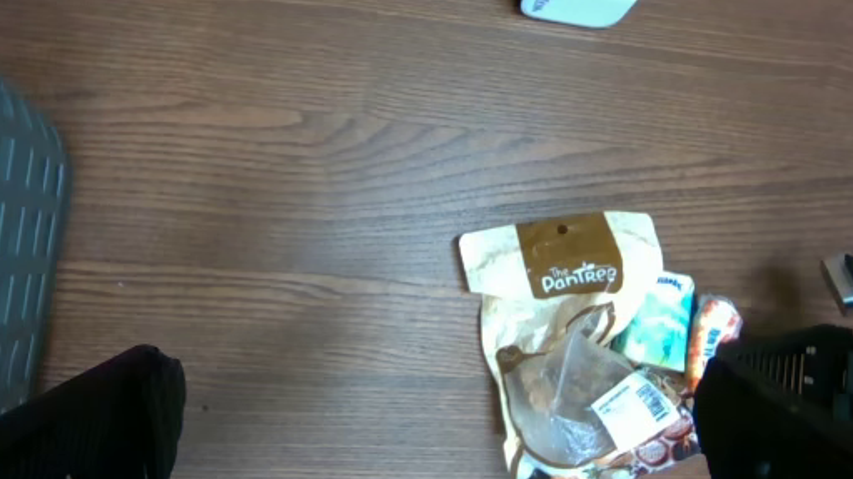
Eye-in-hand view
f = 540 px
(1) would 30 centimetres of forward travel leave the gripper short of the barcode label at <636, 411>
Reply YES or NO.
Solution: NO
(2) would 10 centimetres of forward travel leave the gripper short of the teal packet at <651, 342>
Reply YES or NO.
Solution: YES
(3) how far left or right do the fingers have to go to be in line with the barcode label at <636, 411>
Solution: 14.0 centimetres to the right, more or less.
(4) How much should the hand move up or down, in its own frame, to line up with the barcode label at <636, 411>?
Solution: You'd move 22.6 centimetres down.
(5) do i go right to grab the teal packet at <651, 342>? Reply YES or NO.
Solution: YES
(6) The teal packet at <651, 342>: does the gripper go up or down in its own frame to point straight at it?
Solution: Go down.
